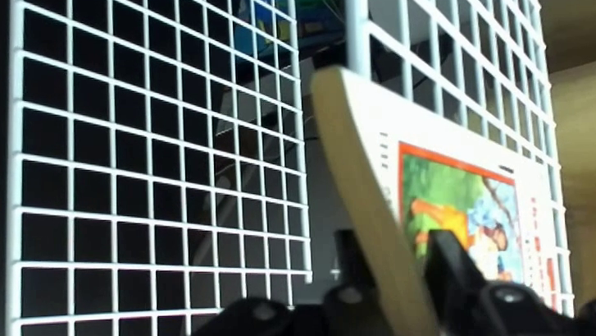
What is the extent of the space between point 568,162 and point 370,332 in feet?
1.663

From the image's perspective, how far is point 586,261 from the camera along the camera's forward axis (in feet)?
1.917

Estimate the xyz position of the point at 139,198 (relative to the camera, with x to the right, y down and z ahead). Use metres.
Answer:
(-0.159, 0.031, 0.599)

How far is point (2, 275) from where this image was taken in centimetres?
46.9

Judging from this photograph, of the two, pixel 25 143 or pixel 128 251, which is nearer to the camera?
pixel 25 143

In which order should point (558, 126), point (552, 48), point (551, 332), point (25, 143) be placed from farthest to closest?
point (552, 48) → point (558, 126) → point (25, 143) → point (551, 332)

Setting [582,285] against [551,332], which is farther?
[582,285]

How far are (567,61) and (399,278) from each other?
564 millimetres

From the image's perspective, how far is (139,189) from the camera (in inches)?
23.68

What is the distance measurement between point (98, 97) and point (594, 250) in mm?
496

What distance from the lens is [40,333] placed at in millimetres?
484

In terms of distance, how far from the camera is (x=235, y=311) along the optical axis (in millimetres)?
118

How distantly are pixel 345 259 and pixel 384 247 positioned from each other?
0.013 m

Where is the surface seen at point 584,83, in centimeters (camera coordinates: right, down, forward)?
(24.9, -7.3, 53.7)

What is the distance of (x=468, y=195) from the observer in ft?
0.681

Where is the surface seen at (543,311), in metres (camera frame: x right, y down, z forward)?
(0.050, 0.029, 0.122)

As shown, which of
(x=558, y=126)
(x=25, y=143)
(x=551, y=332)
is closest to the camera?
(x=551, y=332)

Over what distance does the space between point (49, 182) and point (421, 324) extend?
0.453 m

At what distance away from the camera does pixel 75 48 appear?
0.570 m

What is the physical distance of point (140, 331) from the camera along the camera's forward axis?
0.572 metres

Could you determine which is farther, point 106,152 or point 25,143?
point 106,152

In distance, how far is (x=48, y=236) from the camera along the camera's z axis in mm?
505

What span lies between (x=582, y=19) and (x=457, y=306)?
580mm
